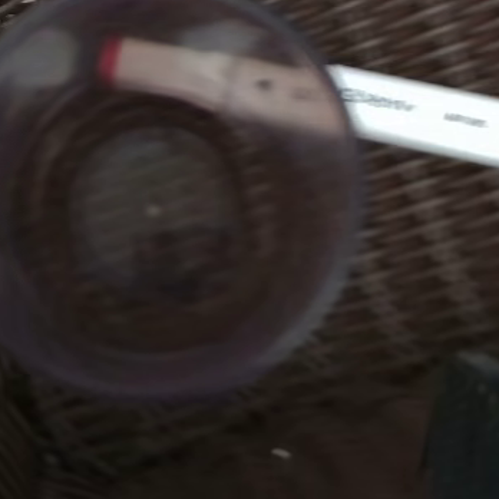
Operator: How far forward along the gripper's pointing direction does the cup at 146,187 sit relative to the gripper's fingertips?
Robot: approximately 115 mm
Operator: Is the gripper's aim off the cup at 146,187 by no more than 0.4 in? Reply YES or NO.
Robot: NO
